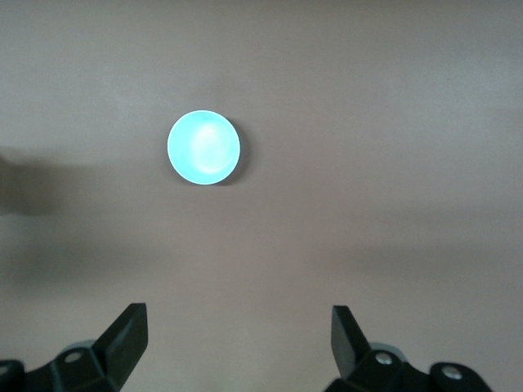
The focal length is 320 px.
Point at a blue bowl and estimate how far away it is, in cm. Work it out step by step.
Position in the image: (204, 147)
Edge pixels: (203, 110), (203, 184)
Span in the image = 184 - 110 = 74 px
Physical span ≈ 12.3 cm
Distance from the camera = focal length · physical span / span in the image = 320 · 12.3 / 74 = 53.2 cm
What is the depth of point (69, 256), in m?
0.61
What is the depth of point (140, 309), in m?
0.14
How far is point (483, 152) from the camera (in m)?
0.53
